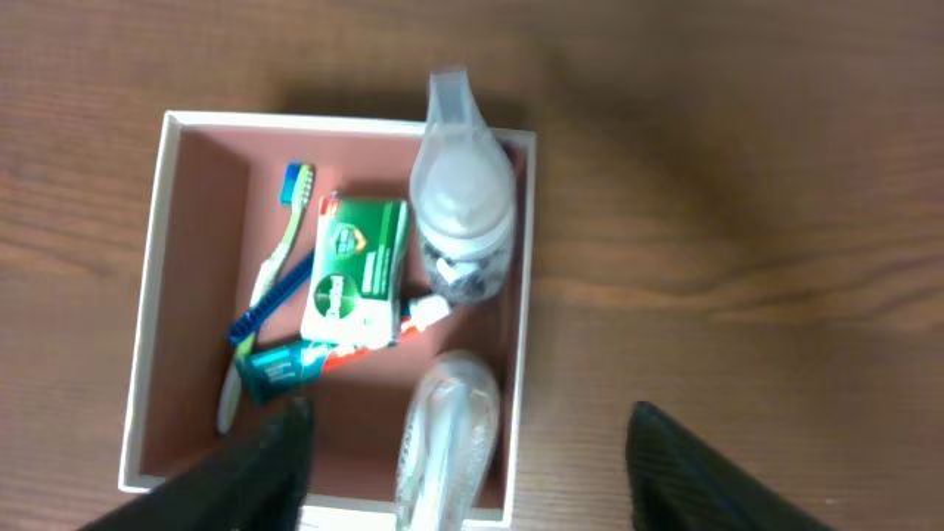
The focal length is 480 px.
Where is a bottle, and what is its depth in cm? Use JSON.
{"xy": [463, 176], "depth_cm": 15.9}
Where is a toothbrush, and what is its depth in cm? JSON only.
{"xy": [300, 171], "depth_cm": 32.0}
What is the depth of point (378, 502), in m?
0.232
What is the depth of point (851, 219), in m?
0.319
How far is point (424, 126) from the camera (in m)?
0.243
